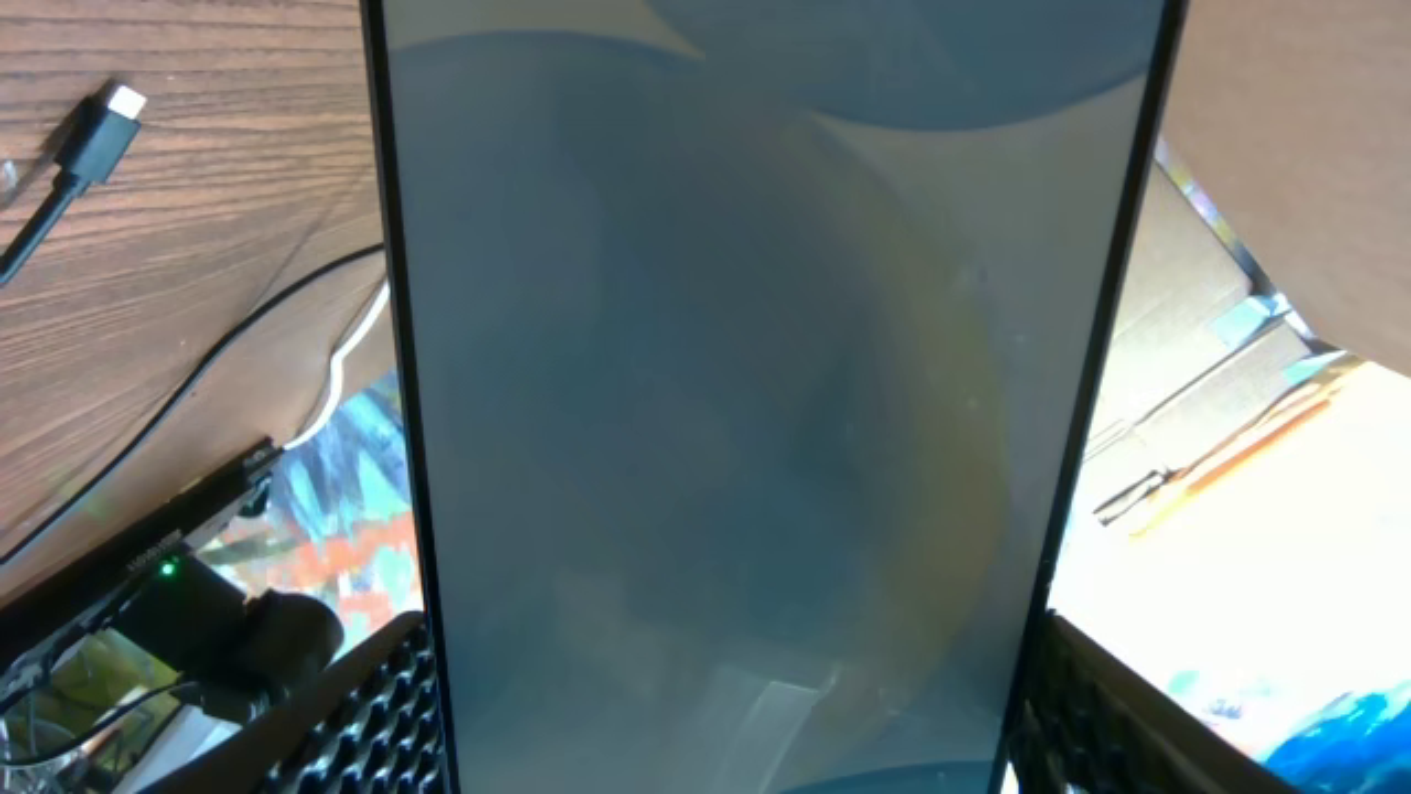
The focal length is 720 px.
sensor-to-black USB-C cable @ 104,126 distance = 19.0 cm
